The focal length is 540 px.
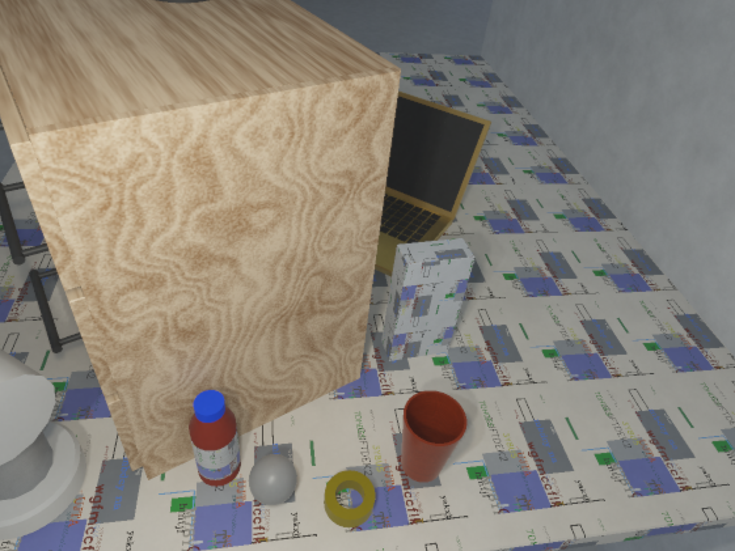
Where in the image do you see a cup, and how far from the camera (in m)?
(434,427), 0.647 m

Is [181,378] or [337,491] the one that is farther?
[337,491]

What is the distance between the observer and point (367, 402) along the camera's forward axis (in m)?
0.71

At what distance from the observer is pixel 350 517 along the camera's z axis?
0.58m

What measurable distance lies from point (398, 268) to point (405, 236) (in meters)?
0.29

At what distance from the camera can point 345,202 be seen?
51.6cm

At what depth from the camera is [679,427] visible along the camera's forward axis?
73.0 cm

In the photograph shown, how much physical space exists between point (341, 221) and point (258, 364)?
188 millimetres

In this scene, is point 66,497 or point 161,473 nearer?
point 66,497

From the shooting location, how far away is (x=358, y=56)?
473 millimetres

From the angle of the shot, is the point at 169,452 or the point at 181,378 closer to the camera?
the point at 181,378

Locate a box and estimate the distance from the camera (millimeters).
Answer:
[425,297], 695 millimeters

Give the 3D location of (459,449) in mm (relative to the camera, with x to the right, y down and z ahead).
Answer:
(113, 214, 675)

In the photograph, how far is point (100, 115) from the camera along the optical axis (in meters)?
0.35

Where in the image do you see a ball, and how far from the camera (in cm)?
(273, 479), 57.3 cm

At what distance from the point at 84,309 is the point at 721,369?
852 millimetres

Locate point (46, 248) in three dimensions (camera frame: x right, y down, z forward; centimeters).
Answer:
(-33.4, -2.9, 56.2)

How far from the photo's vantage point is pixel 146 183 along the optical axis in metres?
0.39

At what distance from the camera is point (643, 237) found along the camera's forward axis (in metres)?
1.02

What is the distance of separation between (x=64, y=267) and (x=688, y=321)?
35.18 inches
